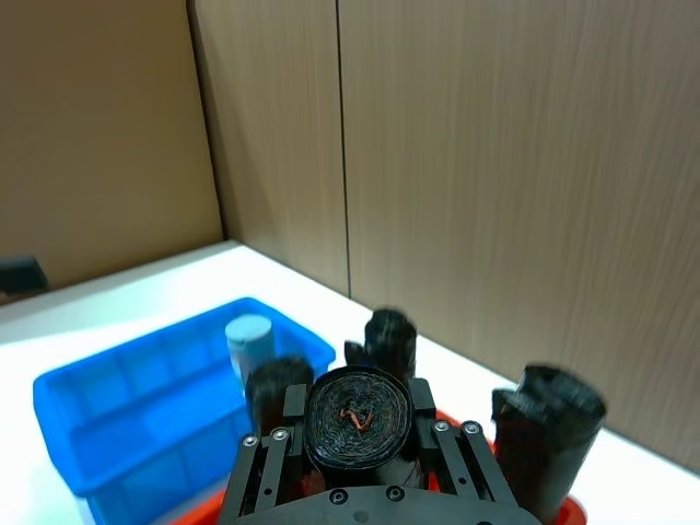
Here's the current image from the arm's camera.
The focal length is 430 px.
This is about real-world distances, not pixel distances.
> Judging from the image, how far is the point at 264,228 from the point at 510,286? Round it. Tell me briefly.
I get 50 centimeters.
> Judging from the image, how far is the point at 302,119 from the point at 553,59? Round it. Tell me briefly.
I get 37 centimeters.
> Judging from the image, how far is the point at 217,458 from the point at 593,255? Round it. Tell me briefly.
I get 38 centimeters.
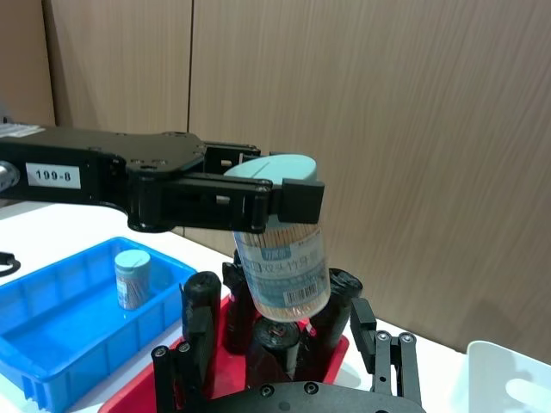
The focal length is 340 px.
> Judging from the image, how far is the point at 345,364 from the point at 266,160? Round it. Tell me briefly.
I get 41 centimeters.
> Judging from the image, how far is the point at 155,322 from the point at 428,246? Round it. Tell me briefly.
I get 41 centimeters.
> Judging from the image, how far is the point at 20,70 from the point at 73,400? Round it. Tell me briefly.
I get 70 centimeters.
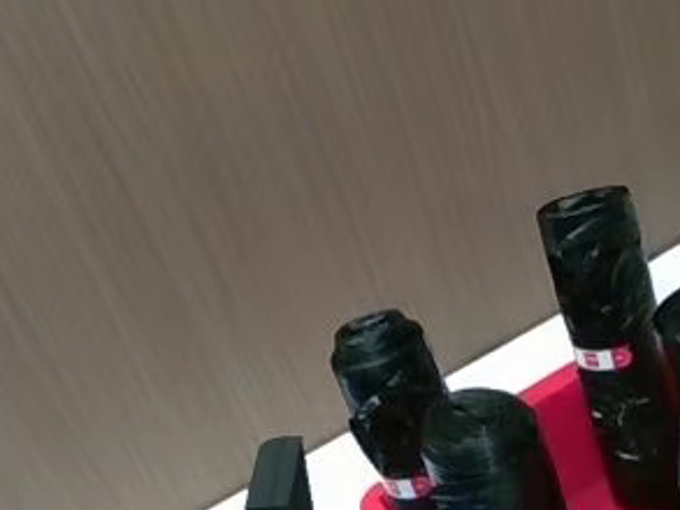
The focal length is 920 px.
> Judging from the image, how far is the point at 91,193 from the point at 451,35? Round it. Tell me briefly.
I get 24 centimeters.
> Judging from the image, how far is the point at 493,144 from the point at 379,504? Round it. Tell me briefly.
I get 27 centimeters.
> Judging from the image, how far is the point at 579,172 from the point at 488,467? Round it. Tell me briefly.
I get 39 centimeters.
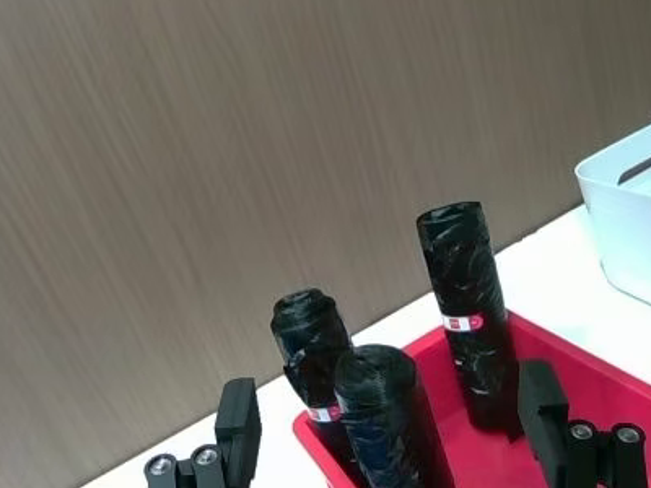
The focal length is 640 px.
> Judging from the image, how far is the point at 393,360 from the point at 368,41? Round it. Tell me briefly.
I get 36 centimeters.
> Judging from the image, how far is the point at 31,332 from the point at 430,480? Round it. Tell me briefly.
I get 35 centimeters.
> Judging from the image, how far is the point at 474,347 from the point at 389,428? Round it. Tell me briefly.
I get 16 centimeters.
